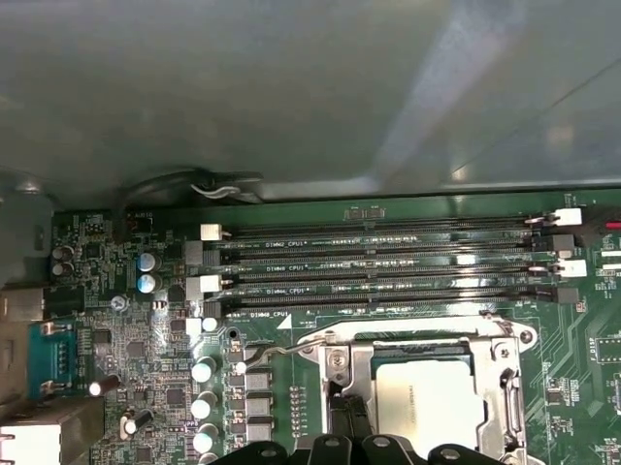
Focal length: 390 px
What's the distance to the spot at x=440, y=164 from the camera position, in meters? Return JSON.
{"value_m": 0.125}
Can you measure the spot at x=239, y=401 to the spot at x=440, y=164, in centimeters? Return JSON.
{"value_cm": 12.5}
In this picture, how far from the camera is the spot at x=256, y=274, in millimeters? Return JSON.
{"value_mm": 165}
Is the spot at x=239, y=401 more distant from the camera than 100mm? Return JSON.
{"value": true}
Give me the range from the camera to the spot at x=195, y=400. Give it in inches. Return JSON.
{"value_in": 6.4}
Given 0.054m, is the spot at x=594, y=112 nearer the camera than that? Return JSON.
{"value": false}
